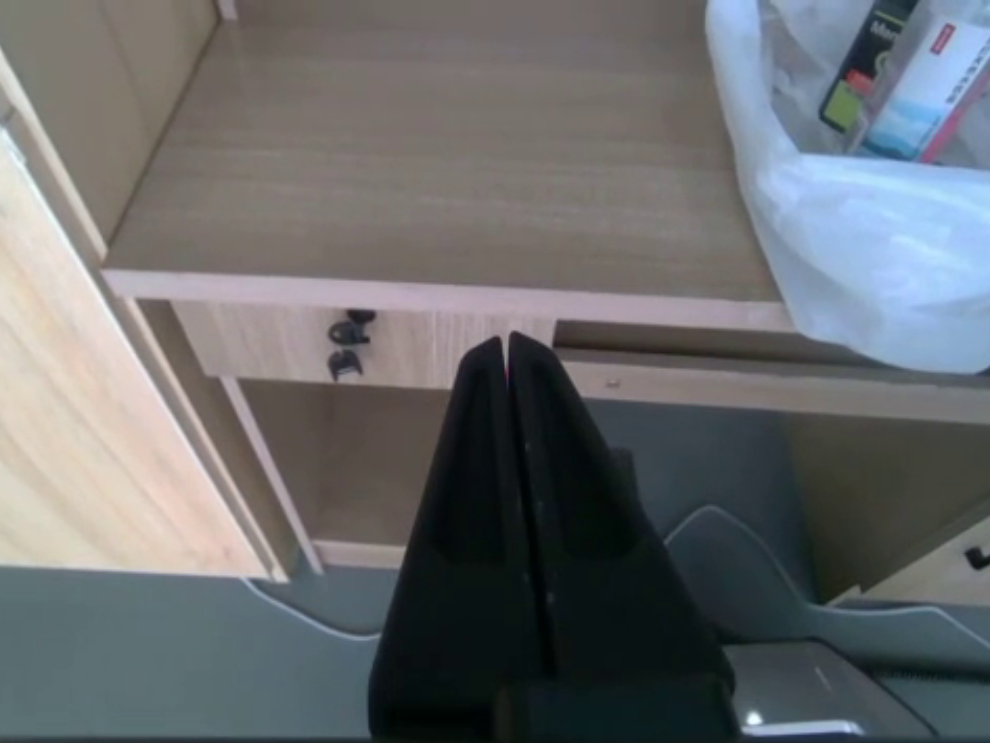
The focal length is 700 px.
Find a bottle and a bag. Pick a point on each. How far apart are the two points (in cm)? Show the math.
Bottle: pixel (951, 49), depth ≈ 39.4 cm
Bag: pixel (913, 248), depth ≈ 38.3 cm
Offset across the image ≈ 11.9 cm
Depth offset = 39.4 - 38.3 = 1.1 cm
Distance = sqrt(offset across the image^2 + depth offset^2) = sqrt(11.9^2 + 1.1^2) = 12.0 cm
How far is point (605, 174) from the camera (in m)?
0.53
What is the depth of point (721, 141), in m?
0.56
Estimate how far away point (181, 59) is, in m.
0.58
